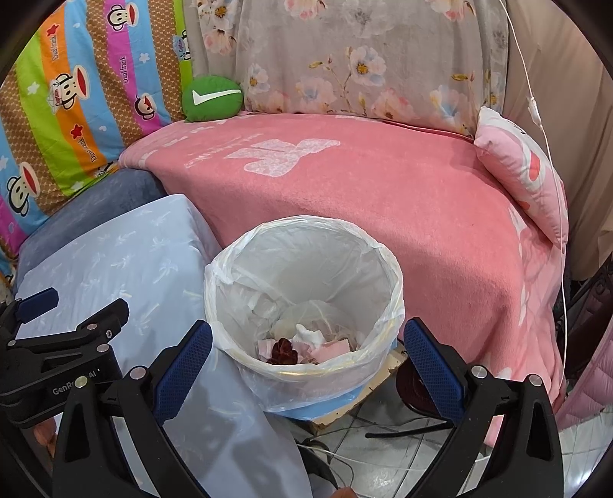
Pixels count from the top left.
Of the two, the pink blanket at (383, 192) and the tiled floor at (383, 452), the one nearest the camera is the pink blanket.
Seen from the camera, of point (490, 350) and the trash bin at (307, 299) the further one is the trash bin at (307, 299).
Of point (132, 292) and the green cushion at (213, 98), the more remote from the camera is the green cushion at (213, 98).
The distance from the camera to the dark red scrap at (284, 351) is 15.1 in.
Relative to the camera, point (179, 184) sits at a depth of 23.2 in.
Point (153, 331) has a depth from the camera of 9.4 in.
